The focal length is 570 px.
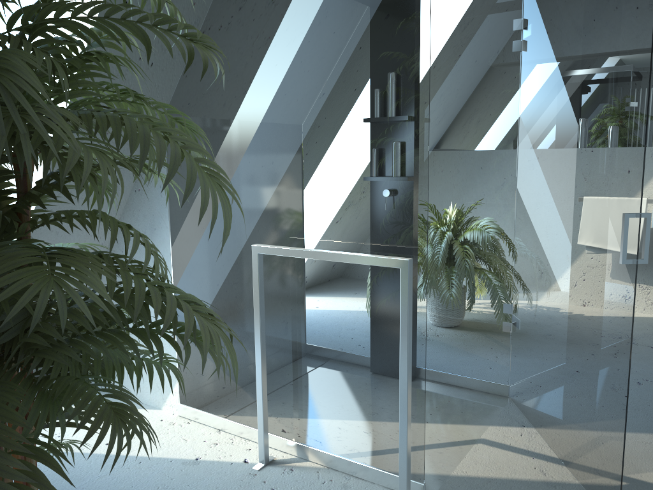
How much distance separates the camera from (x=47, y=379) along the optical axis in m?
0.97

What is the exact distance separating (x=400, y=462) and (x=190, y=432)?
1043 mm

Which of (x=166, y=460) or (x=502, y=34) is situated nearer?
(x=166, y=460)

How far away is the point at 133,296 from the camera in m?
0.96

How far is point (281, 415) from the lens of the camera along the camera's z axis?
89.3 inches

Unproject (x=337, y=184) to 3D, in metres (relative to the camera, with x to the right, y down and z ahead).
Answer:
(0.04, -0.21, 1.98)

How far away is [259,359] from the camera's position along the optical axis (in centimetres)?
212

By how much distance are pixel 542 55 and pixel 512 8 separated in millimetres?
372

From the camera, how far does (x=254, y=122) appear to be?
215cm

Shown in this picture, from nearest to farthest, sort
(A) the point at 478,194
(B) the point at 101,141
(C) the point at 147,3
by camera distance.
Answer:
(B) the point at 101,141, (C) the point at 147,3, (A) the point at 478,194

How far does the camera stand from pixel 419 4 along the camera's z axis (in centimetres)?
173

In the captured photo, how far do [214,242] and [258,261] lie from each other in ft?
1.21

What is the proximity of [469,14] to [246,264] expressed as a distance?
156 cm

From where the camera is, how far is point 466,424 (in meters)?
2.50

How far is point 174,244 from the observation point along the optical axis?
2488 millimetres

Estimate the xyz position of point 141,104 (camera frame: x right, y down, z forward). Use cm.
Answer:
(-40, -30, 122)

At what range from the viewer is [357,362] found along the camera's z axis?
203 centimetres

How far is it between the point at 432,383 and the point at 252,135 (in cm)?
163

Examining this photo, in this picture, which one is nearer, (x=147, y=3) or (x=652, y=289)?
(x=147, y=3)

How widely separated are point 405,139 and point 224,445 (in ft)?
4.77

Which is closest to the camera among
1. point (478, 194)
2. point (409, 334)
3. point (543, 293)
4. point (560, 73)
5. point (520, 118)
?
point (409, 334)

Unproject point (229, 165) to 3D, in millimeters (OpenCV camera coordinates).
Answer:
(-387, -316, 2248)

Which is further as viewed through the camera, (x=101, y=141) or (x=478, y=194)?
(x=478, y=194)
